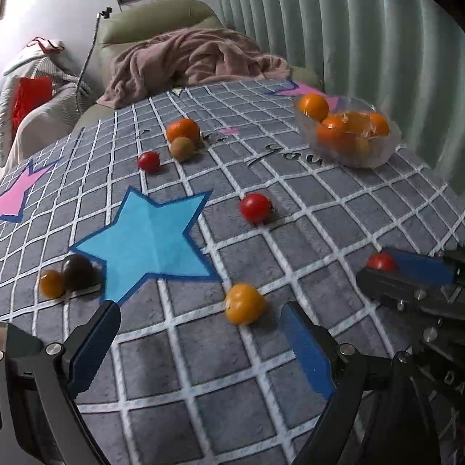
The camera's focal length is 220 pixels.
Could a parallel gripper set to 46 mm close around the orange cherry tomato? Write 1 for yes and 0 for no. 1
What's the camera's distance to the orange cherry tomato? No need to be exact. 109 mm
